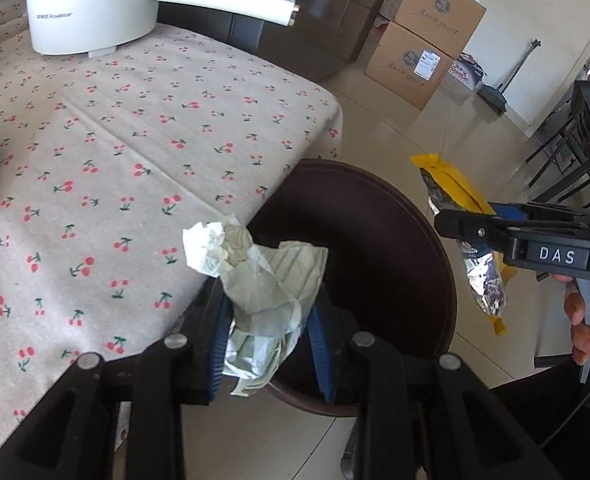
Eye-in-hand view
pixel (333, 119) z distance from camera ... 34 cm
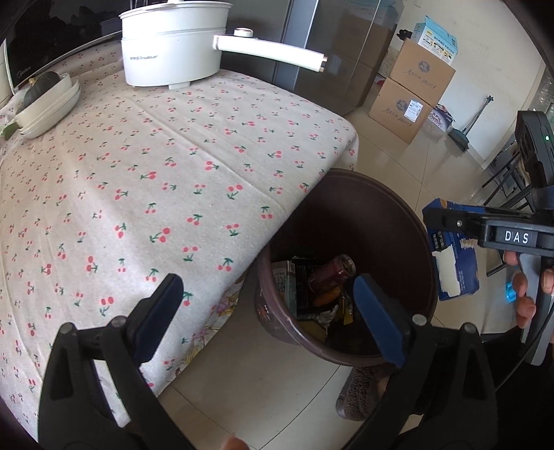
pixel (212, 391) z distance from camera ... 32 cm
